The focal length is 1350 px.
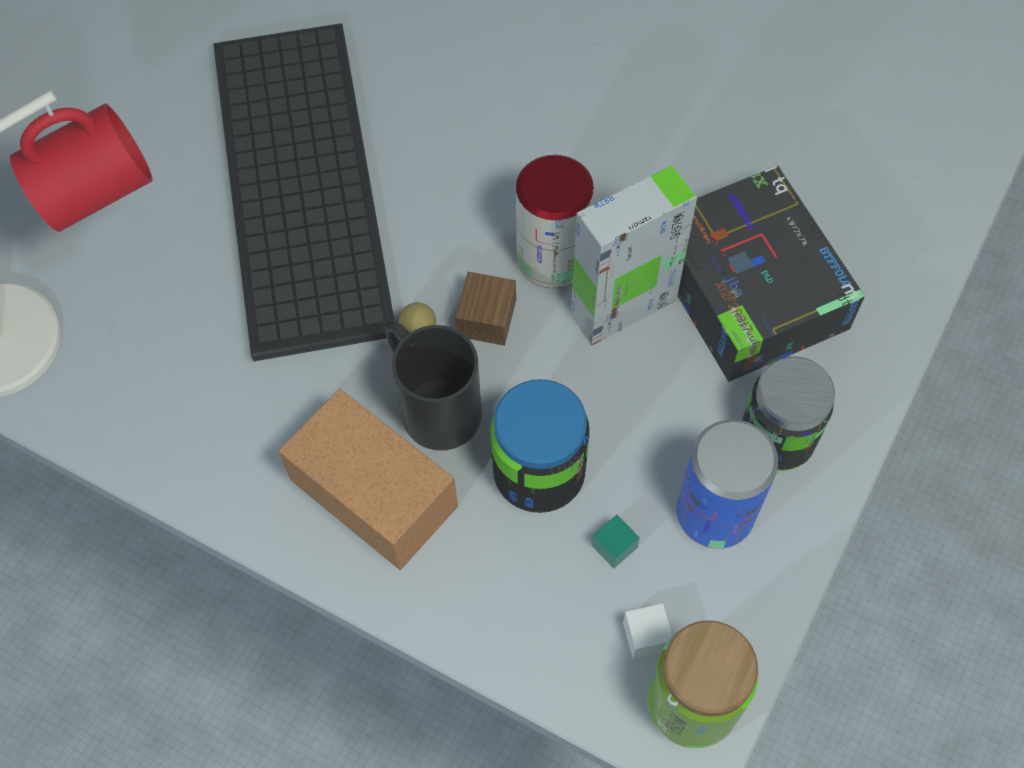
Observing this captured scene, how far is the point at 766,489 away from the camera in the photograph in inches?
40.20

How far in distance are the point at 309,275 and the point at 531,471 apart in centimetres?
30.7

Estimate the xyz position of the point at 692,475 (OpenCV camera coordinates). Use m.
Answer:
(0.138, 0.070, 1.034)

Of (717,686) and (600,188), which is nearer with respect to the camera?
(717,686)

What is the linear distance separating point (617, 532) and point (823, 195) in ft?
1.32

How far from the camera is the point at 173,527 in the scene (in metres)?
1.14

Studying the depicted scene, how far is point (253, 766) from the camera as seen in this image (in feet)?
5.94

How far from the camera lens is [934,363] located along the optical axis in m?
2.06

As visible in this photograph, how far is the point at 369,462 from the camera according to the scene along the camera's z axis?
1.09 m

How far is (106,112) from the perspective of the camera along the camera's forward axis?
104.9cm

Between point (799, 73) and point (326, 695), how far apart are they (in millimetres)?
1047

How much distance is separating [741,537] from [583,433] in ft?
0.55

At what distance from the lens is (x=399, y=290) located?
1233 mm

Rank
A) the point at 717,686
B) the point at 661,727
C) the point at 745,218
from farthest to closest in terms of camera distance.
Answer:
the point at 745,218, the point at 661,727, the point at 717,686

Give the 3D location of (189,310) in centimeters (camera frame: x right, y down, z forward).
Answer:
(-29.3, -6.7, 122.6)

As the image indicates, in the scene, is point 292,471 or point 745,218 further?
point 745,218

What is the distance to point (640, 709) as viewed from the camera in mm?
1064

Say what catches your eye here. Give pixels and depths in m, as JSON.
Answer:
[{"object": "cube", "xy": [647, 630], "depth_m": 1.060}, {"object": "jar", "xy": [702, 683], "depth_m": 0.953}]
